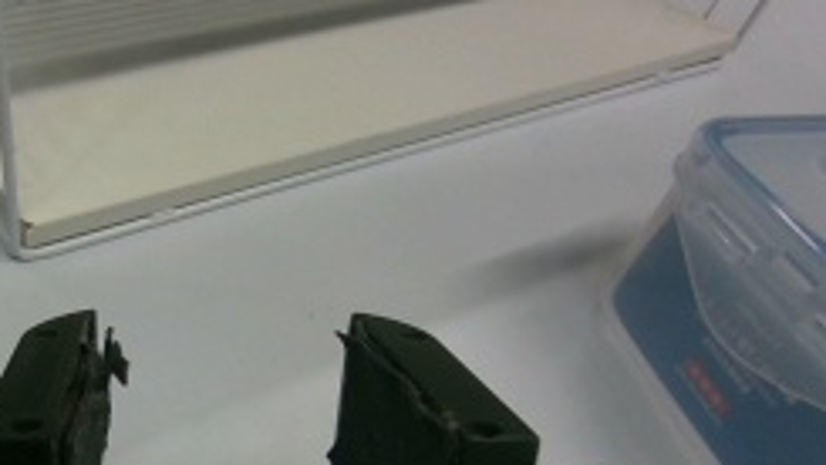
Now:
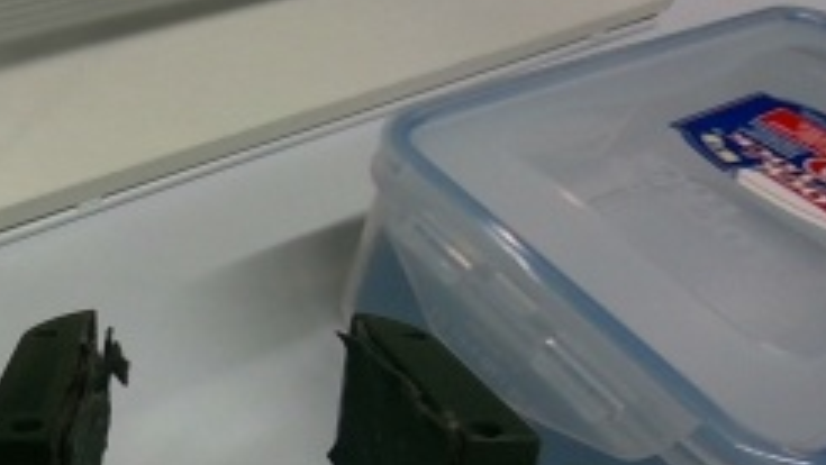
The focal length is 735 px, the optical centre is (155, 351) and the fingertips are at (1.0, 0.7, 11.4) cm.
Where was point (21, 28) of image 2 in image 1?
[101, 42]
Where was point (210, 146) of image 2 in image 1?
[278, 165]
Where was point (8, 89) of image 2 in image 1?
[88, 100]
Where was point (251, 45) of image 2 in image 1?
[319, 69]
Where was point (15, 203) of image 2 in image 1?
[93, 210]
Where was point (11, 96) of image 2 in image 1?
[91, 106]
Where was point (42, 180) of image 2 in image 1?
[119, 188]
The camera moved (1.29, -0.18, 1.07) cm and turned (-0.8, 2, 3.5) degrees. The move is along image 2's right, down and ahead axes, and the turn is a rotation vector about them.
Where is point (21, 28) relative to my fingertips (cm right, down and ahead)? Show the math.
Same point in image 1: (101, 42)
Lens distortion: small
With the camera's turn undone = (101, 42) rotated by (0.8, -2, -3.5) degrees = (55, 33)
Parallax in x = 55 - 21 = 34 px
Pixels from centre = 55 - 155 = -100 px
Depth = (focal length × move right - pixels from centre × move ahead) / parallax = (735 × 1.29 - (-100) × 1.07) / 34 = (948.15 - (-107)) / 34 = 1055.15 / 34 = 31.0 cm
Right of the camera = (x - centre x) × depth / focal length = (21 - 155) × 31.0 / 735 = -5.7 cm
Down from the camera = (y - centre y) × depth / focal length = (28 - 351) × 31.0 / 735 = -13.6 cm
From the fingertips = (right, down, depth) - fingertips = (-5.7, -13.6, 31.0) - (1.0, 0.7, 11.4) = (-6.7, -14.3, 19.6) cm
Would closing now pinch that exact spot? no
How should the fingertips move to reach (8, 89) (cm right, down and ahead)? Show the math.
Same point in image 1: (88, 100)
Lens distortion: small
With the camera's turn undone = (88, 100) rotated by (0.8, -2, -3.5) degrees = (46, 93)
Parallax in x = 46 - 8 = 38 px
Pixels from centre = 46 - 155 = -109 px
Depth = (focal length × move right - pixels from centre × move ahead) / parallax = (735 × 1.29 - (-109) × 1.07) / 38 = (948.15 - (-116.63)) / 38 = 1064.78 / 38 = 28.0 cm
Right of the camera = (x - centre x) × depth / focal length = (8 - 155) × 28.0 / 735 = -5.6 cm
Down from the camera = (y - centre y) × depth / focal length = (89 - 351) × 28.0 / 735 = -10.0 cm
From the fingertips = (right, down, depth) - fingertips = (-5.6, -10.0, 28.0) - (1.0, 0.7, 11.4) = (-6.6, -10.7, 16.6) cm
Would closing now pinch that exact spot? no
